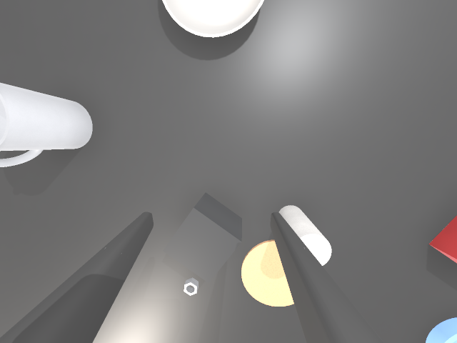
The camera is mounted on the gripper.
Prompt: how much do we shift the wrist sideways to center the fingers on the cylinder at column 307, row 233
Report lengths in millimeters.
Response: 86 millimeters right.

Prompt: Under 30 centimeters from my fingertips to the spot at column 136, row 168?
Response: Yes.

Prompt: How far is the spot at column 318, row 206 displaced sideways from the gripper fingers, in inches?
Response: 5.2 inches right.

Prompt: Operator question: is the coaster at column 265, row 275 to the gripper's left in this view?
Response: No.

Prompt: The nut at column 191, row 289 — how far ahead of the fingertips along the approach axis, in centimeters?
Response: 9.2 centimeters.

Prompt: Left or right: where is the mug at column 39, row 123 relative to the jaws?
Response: Left.

